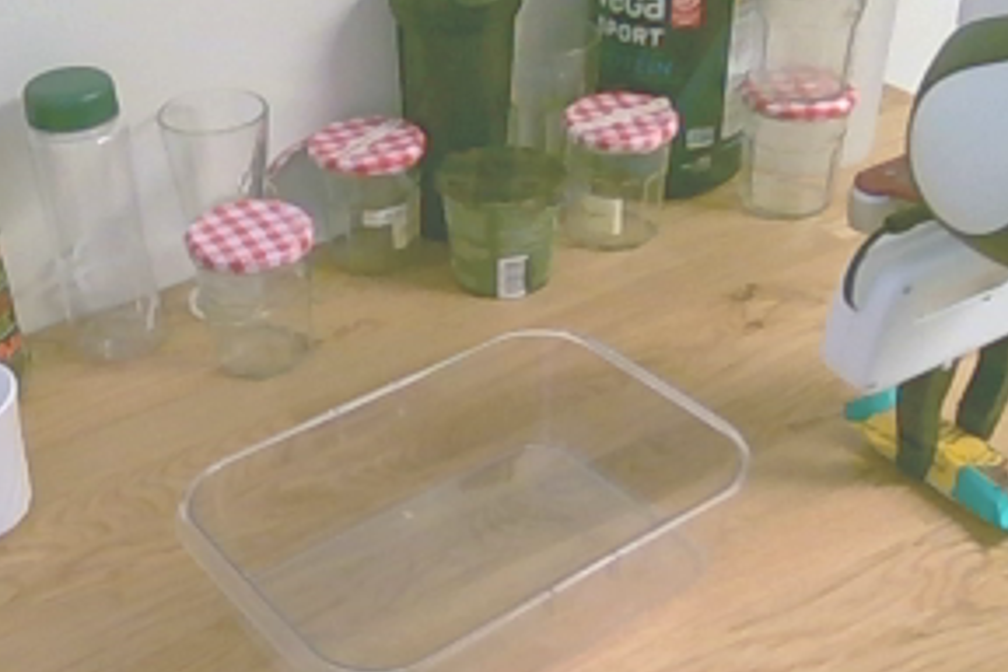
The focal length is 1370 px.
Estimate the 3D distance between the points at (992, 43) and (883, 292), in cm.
16.5
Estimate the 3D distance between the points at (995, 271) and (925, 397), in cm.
8.2
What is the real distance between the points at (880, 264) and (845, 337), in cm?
4.2
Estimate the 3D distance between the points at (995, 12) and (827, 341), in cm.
17.2
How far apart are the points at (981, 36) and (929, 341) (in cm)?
20.7
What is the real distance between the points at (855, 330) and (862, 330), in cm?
0.4
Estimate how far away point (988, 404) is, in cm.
76.8
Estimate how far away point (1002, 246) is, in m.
0.53
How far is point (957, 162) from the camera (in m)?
0.53
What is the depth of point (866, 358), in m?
0.67
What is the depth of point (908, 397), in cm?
75.3
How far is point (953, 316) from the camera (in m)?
0.69
